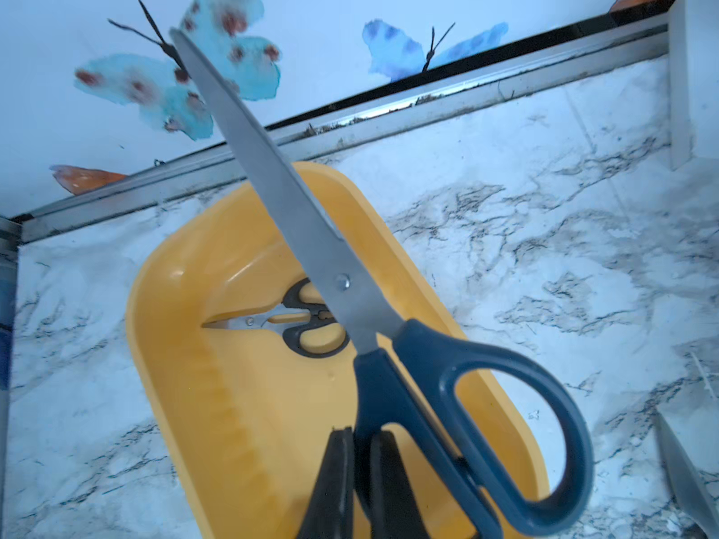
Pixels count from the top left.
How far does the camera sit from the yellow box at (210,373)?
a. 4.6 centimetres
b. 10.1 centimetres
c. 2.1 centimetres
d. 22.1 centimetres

d

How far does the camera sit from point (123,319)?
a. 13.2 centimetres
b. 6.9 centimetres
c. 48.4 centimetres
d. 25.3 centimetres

d

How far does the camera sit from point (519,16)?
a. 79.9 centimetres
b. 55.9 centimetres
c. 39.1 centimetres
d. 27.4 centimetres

d

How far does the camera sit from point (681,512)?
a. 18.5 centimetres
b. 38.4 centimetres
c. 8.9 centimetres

a

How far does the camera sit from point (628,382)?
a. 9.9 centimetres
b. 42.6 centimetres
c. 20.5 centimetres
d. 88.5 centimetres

c

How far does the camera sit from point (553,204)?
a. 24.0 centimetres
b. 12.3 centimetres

a

